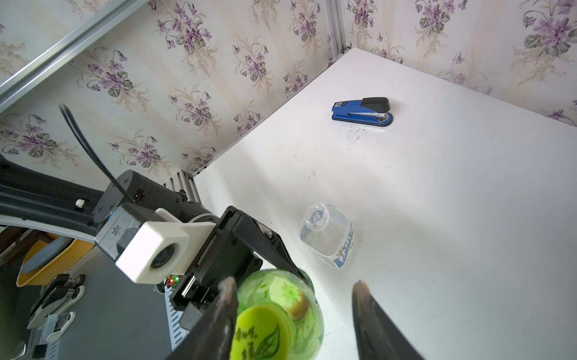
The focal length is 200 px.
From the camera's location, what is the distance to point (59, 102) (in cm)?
47.5

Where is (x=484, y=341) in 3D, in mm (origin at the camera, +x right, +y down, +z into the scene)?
(266, 210, 277)

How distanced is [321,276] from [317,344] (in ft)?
0.864

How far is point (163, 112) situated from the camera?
1.970 ft

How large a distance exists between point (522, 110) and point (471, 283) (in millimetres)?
353

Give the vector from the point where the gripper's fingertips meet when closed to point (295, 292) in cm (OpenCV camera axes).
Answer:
(0.3, 2.4, 4.6)

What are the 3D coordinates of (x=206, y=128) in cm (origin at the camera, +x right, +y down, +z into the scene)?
(-28.9, -16.0, 69.2)

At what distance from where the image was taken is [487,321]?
28.5 cm

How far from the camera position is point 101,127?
0.542m

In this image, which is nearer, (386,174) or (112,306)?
(386,174)

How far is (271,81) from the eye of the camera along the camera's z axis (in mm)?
724

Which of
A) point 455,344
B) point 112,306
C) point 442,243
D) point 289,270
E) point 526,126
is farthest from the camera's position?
point 112,306

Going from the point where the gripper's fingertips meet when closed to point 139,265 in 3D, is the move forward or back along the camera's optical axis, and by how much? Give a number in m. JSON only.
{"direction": "forward", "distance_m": 0.026}

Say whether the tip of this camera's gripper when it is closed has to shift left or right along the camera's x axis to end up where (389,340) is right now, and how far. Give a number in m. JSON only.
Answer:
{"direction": "right", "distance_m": 0.030}

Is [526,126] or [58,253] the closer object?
[526,126]

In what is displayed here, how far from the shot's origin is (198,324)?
0.069 m

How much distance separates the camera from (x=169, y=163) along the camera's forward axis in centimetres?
69.2

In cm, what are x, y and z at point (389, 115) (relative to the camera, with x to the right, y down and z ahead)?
(24.7, -14.8, 50.6)

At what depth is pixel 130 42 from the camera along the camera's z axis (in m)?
0.482

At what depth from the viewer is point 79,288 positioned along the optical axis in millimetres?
594

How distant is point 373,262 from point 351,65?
1.915 ft

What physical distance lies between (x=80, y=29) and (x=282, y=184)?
51.5 cm

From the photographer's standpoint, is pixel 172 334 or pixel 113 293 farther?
pixel 113 293

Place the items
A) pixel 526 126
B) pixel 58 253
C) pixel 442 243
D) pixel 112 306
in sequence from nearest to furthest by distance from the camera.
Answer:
pixel 442 243 → pixel 526 126 → pixel 112 306 → pixel 58 253

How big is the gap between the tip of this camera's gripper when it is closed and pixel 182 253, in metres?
0.096

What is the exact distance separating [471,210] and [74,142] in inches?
36.03

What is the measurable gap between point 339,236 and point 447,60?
528mm
